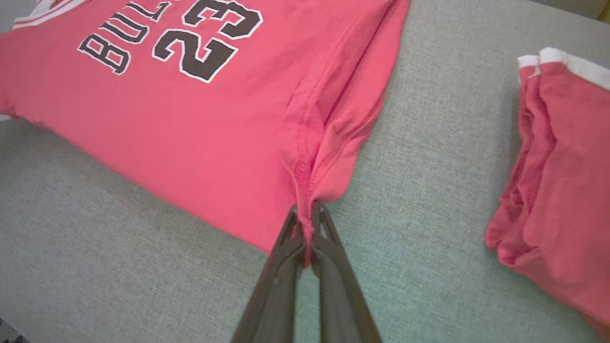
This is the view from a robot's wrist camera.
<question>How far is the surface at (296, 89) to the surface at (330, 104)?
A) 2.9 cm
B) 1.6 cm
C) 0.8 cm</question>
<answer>A</answer>
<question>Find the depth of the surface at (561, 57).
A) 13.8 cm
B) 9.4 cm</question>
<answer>A</answer>
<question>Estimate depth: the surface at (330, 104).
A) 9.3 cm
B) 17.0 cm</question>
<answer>B</answer>
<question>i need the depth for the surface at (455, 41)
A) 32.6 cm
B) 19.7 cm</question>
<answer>B</answer>
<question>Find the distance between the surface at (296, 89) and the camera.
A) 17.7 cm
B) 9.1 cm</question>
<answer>A</answer>
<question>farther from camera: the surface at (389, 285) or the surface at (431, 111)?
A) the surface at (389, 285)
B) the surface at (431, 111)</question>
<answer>B</answer>
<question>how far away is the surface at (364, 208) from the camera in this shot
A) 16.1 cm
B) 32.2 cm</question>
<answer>A</answer>
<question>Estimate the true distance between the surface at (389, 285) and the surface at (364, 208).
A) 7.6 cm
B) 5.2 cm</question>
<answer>B</answer>
